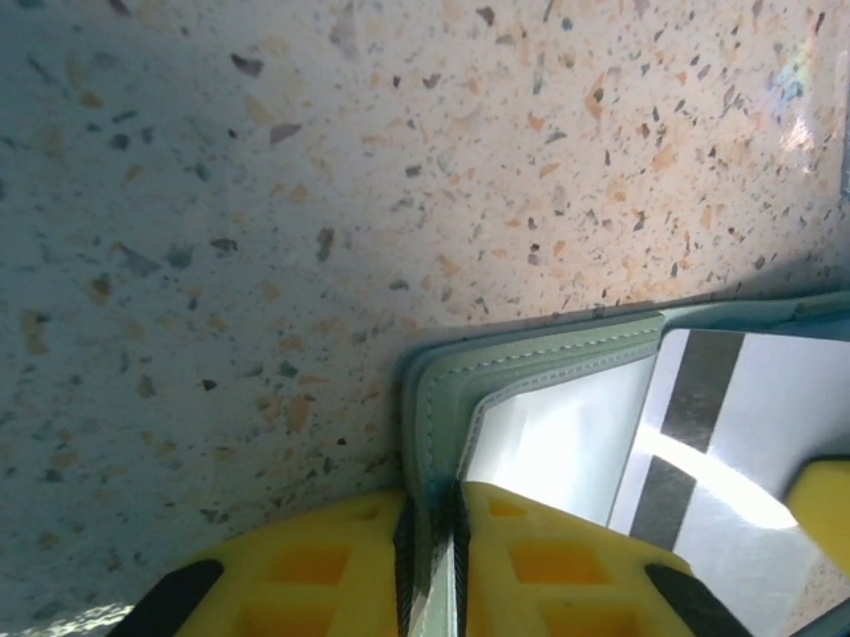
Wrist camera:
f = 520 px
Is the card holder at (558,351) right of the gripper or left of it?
right
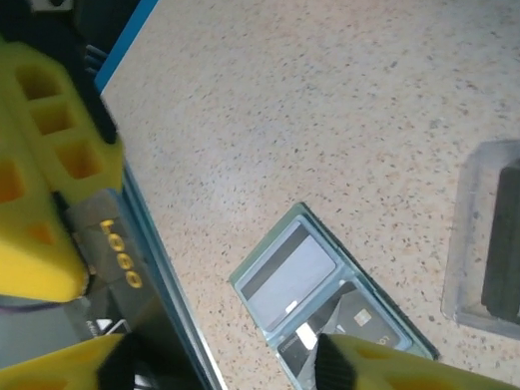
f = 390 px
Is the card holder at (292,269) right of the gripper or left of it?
right
